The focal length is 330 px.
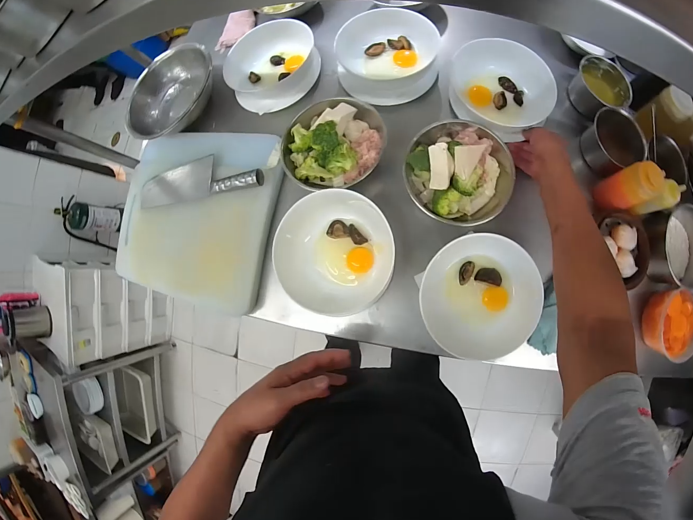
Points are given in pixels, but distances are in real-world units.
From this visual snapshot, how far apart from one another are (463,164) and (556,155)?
13.9cm

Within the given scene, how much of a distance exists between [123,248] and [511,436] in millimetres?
1605

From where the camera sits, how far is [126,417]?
129.0 centimetres

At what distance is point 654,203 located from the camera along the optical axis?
33.2 cm

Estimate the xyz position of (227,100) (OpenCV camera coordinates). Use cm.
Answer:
(-26.3, -34.1, 60.4)

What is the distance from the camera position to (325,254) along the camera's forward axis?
540 millimetres

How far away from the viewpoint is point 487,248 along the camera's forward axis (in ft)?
1.588

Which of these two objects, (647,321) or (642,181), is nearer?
(642,181)

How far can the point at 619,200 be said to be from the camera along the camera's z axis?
0.376m

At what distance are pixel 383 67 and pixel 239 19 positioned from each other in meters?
0.424

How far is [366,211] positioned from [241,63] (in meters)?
0.419

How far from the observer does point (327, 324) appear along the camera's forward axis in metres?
0.575

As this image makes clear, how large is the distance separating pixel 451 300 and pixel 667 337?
44.0cm

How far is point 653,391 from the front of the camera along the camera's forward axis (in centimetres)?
58.8

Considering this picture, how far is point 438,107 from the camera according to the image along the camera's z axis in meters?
0.534

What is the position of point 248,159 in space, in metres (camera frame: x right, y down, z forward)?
(-0.186, -0.186, 0.566)

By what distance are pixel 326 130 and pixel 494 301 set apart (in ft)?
1.252

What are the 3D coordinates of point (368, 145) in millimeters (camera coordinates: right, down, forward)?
(33, -186, 502)

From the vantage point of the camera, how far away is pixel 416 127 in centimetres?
54.7
